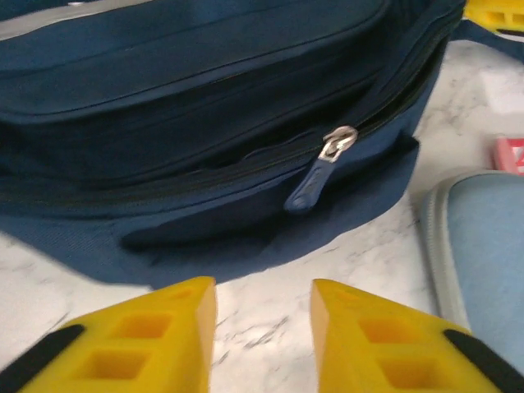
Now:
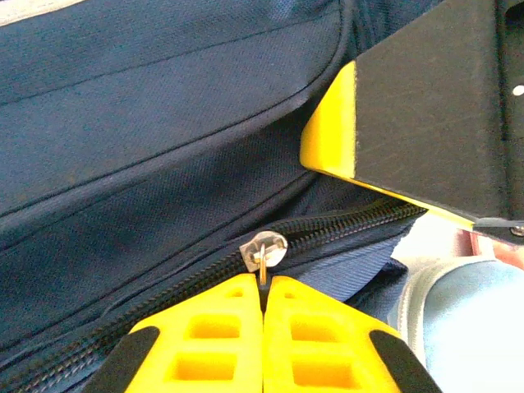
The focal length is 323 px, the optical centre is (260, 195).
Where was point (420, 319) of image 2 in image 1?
[444, 205]
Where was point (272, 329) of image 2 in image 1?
on the gripper
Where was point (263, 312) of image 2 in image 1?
moved
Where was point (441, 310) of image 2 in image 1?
[460, 197]
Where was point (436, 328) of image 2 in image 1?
[456, 210]
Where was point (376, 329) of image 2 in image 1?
on the gripper
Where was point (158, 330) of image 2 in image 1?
on the gripper
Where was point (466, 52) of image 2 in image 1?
out of view
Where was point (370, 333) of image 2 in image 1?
on the gripper
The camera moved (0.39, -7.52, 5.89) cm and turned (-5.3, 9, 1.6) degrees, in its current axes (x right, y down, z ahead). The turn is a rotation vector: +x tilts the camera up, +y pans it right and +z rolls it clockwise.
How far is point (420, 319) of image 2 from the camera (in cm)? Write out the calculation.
Same point in image 1: (444, 205)
Lens distortion: small
With the camera's turn undone = (444, 205) rotated by (5.3, -9, -1.6) degrees = (382, 171)
Parallax in y = 171 - 319 = -148 px
Pixels from centre = 171 - 195 = -24 px
Depth = (focal length * move down - pixels from centre * move ahead) / parallax = (323 * (-7.52) - (-24) * 5.89) / (-148) = (-2428.96 - (-141.36)) / (-148) = -2287.6 / (-148) = 15.5 cm
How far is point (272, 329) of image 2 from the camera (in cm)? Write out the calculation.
Same point in image 1: it moves with the camera, so can't triangulate
Estimated depth ≈ 6.4 cm
